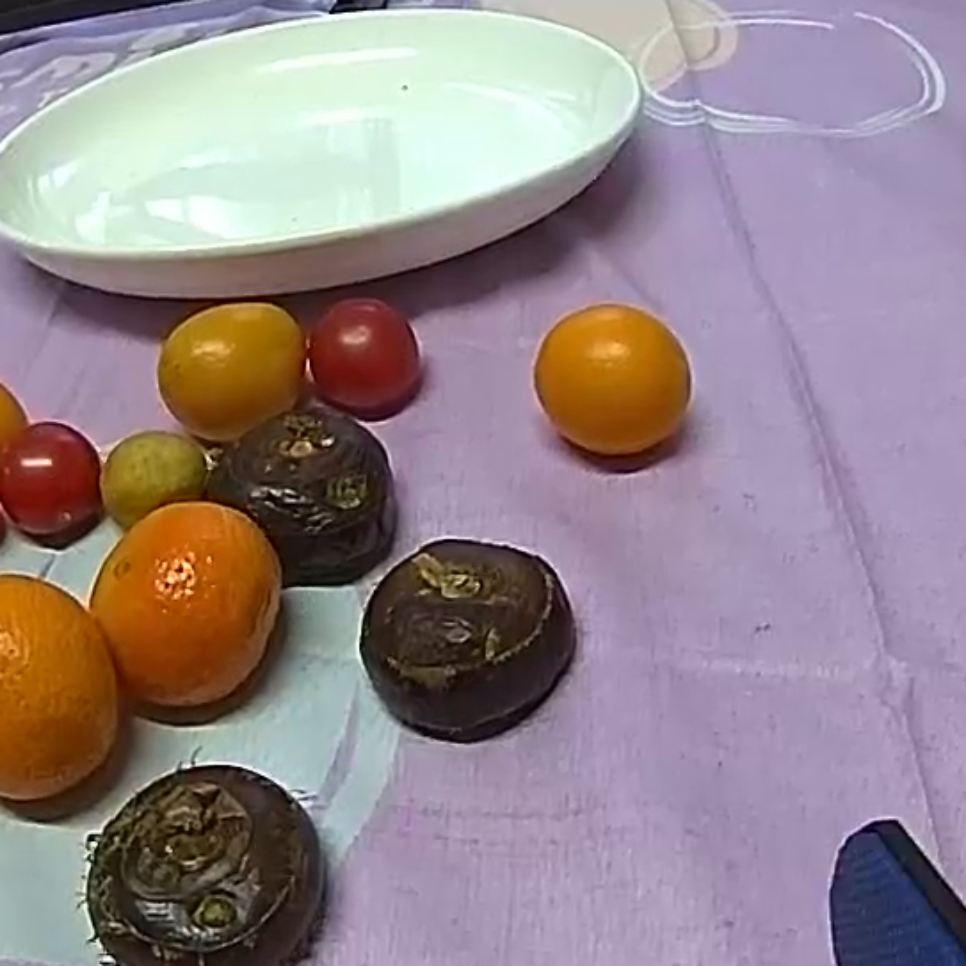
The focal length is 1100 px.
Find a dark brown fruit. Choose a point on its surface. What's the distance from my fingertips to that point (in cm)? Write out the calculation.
Where the fingertips would meet: pixel (401, 829), depth ≈ 12.9 cm
Dark brown fruit: pixel (470, 627), depth ≈ 20.8 cm
Ahead = object depth − fingertip depth = 20.8 − 12.9 = 7.9 cm
Right of the fingertips ≈ 1.4 cm
Down from the fingertips ≈ -1.7 cm
Straight-line distance = √(ahead² + right² + down²) = √(7.9² + 1.4² + (-1.7)²) = 8.2 cm
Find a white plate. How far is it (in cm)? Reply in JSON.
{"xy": [351, 144], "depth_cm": 43.2}
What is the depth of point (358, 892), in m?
0.19
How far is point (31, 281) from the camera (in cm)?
38.5
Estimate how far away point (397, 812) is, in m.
0.20
